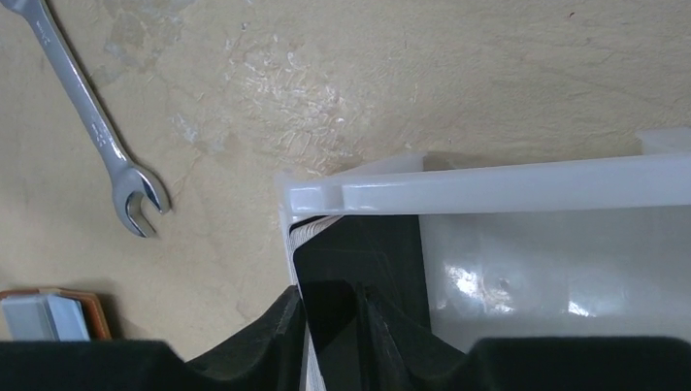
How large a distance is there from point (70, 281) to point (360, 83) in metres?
0.294

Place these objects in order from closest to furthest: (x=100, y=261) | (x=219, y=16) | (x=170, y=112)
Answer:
(x=219, y=16), (x=170, y=112), (x=100, y=261)

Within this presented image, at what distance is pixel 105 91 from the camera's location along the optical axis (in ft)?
0.889

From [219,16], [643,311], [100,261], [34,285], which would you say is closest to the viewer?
[643,311]

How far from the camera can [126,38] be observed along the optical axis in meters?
0.254

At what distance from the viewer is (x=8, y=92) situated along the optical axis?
0.319m

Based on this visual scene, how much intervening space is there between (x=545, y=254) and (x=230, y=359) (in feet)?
0.469

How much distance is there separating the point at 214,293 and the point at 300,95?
0.138 m

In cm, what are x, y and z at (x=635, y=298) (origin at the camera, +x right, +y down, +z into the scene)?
(11.2, 4.0, 16.3)

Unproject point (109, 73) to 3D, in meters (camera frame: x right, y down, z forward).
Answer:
(-0.152, -0.078, 0.266)

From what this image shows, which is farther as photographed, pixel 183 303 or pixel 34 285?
pixel 34 285

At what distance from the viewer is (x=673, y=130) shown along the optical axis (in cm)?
14.8

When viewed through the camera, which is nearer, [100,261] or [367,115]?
[367,115]

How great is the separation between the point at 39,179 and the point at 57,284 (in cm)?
8.9

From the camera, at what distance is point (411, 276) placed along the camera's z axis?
0.183 meters

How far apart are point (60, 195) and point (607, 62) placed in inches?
14.01

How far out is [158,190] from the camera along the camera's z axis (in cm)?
26.1

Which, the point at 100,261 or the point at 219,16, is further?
the point at 100,261

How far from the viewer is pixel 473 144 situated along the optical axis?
0.179 metres

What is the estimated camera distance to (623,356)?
3.4cm

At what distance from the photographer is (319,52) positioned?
0.201 meters

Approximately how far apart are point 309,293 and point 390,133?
3.65 inches

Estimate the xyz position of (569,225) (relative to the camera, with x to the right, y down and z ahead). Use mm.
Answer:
(89, 12, 168)
